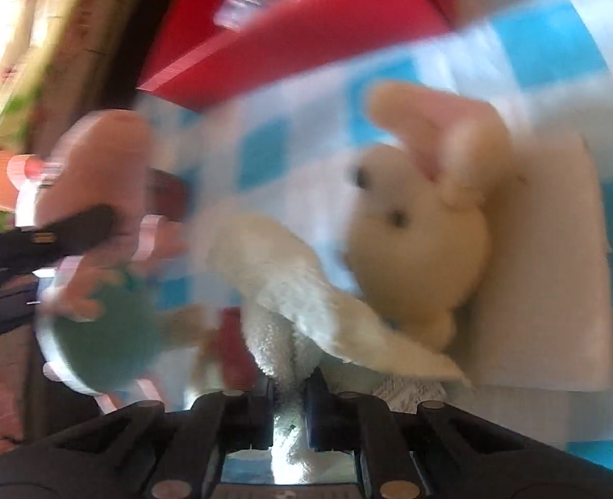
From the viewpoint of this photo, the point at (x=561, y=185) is 139 mm away.
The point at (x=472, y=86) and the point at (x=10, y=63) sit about 905 mm from each other.
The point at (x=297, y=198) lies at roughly 263 mm from the camera.
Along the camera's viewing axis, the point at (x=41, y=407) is 421 mm out.
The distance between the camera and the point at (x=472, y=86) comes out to 191 mm.
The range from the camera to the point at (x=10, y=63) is 599 mm.
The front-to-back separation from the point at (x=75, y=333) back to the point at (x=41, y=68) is 299 mm.
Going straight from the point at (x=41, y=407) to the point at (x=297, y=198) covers 471 mm.
